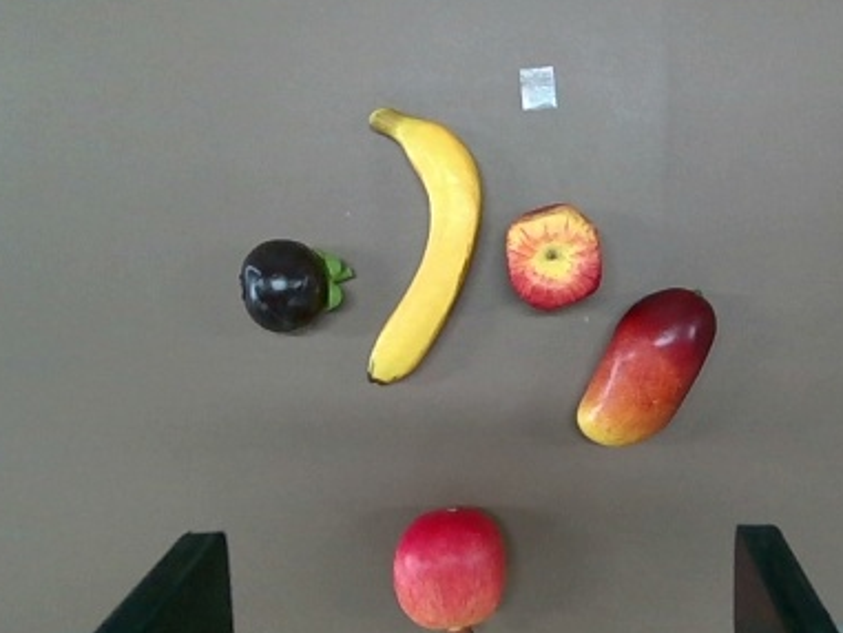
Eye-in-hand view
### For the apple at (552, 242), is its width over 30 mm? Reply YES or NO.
YES

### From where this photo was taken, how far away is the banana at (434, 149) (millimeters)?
~587 mm

